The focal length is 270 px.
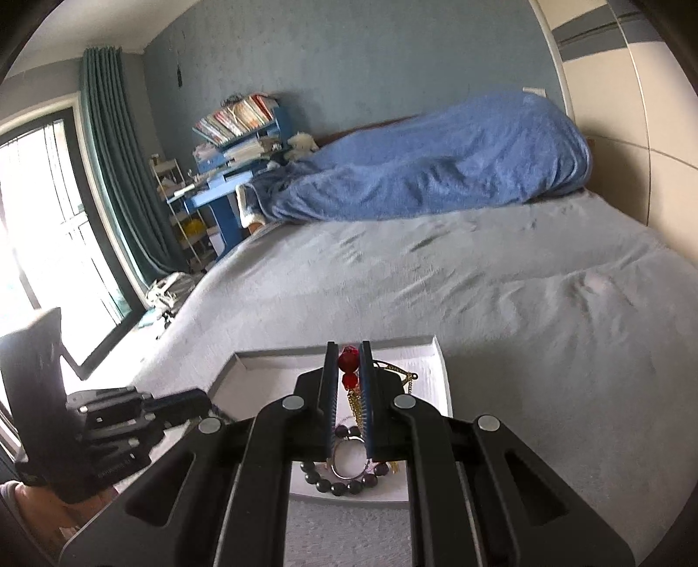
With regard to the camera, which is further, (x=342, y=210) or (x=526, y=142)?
(x=342, y=210)

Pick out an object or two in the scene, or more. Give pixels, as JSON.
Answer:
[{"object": "bead bracelet", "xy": [336, 484]}, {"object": "silver ring", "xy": [347, 458]}, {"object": "box", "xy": [441, 384]}]

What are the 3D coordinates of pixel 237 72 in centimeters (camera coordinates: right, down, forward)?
(-79.2, -155.8, 137.2)

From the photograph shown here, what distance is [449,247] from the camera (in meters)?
0.557

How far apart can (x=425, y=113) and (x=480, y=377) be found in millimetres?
1644

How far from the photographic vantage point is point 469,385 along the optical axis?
262mm

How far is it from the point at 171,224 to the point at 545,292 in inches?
92.85

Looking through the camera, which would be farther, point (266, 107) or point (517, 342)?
point (266, 107)

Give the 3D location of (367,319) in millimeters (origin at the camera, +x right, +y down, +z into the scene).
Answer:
(35, 54, 426)

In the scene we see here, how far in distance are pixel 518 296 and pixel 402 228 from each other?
430 millimetres

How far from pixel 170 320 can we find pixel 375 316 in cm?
140.4

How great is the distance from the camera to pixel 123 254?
1501 mm

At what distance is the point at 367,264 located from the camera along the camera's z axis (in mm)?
590

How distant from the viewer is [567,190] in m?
0.614

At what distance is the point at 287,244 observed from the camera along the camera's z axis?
88.2cm

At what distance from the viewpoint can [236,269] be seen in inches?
29.71

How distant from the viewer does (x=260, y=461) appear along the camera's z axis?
0.054 metres

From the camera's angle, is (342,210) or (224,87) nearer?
(342,210)
